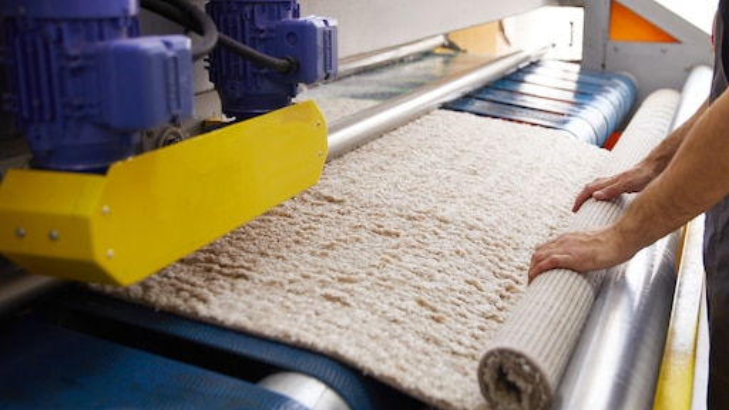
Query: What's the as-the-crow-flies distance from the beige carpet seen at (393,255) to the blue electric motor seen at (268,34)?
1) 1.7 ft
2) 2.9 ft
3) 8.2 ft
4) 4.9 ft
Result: 1) 1.7 ft
